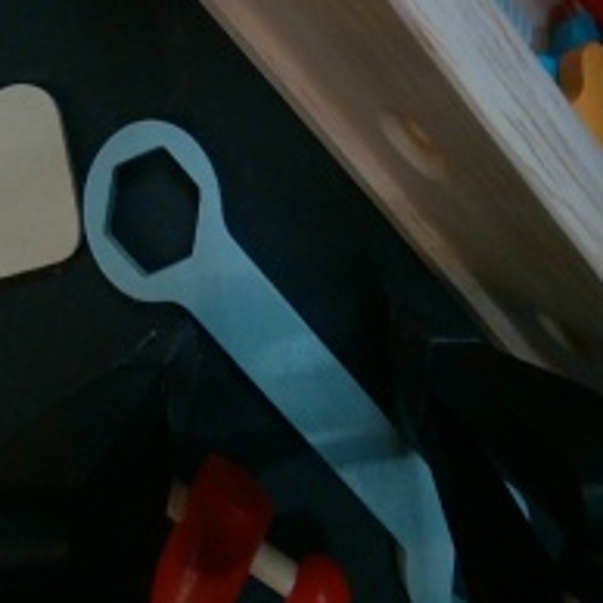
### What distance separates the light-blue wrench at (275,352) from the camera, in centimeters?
Approximately 14.3 centimeters.

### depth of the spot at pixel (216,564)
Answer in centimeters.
13.0 centimeters, roughly.

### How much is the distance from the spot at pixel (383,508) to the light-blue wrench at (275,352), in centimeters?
~5.1 centimeters

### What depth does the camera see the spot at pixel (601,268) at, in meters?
Somewhere near 0.085 meters.

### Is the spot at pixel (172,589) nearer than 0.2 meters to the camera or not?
Yes.

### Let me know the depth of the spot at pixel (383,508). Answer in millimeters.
I'd estimate 154 millimeters.

